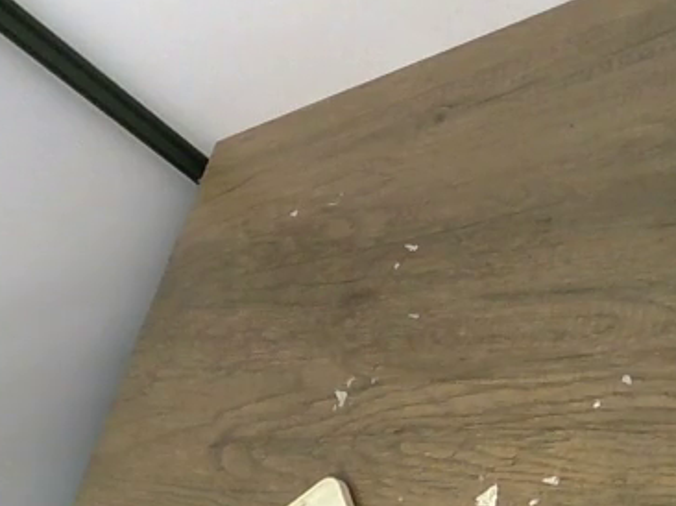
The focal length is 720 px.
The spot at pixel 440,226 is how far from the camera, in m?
0.606 metres
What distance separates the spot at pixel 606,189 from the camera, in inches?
20.3 inches
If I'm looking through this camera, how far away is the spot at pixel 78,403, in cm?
83.9 centimetres
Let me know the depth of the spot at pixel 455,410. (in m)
0.495 metres
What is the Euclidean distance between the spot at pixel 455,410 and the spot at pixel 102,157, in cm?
61.5 centimetres
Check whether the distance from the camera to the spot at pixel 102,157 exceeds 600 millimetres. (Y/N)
Y
